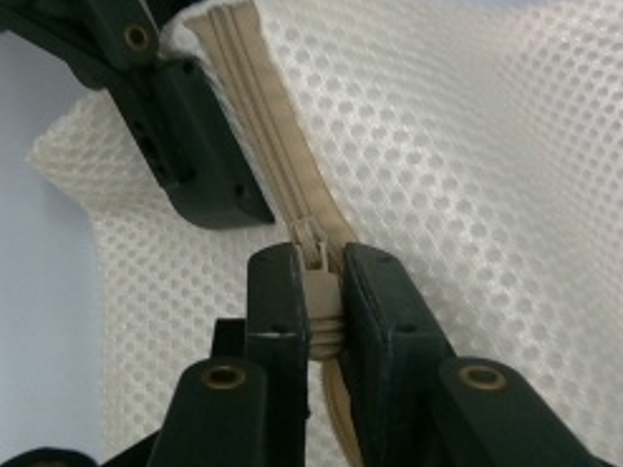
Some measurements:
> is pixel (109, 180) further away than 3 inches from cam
Yes
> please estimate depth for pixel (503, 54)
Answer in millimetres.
The camera is 169 millimetres from pixel (503, 54).
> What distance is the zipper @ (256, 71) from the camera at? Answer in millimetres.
124 millimetres from the camera.
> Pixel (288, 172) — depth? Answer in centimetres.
I'd estimate 10.8 centimetres.
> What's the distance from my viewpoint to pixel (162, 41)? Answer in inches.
I'd estimate 5.0 inches.
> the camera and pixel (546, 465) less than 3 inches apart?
Yes
